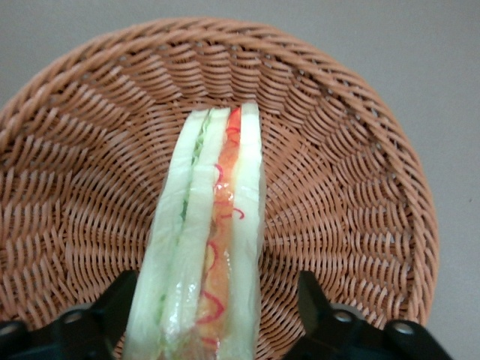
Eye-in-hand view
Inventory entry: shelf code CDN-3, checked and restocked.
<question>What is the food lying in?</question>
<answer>A woven wicker basket</answer>
<question>The gripper needs to line up with the basket at column 353, row 187; what side-to-side move does that take? Reply in plain English.</question>
<answer>Around 3.7 inches right.</answer>
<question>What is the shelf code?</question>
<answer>The shelf code is CDN-3.</answer>
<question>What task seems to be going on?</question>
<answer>Picking up or placing a sandwich</answer>
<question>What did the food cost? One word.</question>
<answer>Unknown</answer>
